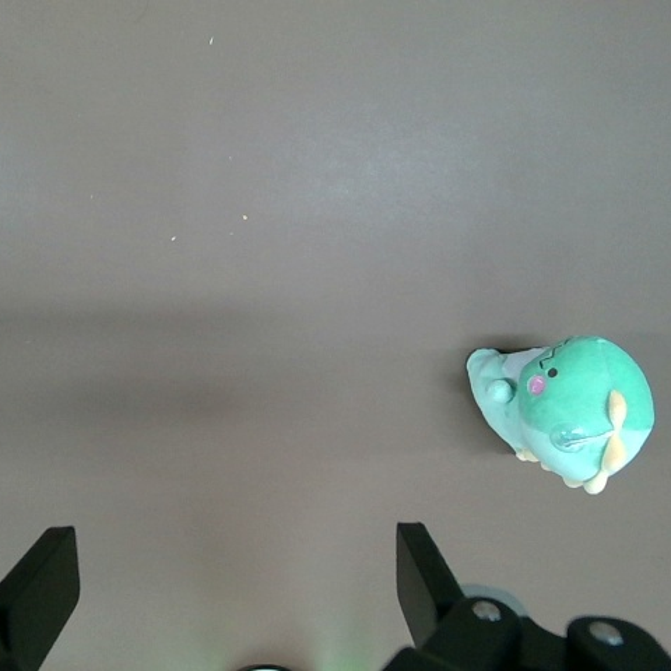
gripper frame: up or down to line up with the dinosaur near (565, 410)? down
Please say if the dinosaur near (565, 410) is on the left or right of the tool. right
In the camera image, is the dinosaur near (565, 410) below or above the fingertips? above
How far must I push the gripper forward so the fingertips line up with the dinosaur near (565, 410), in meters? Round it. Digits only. 0.27
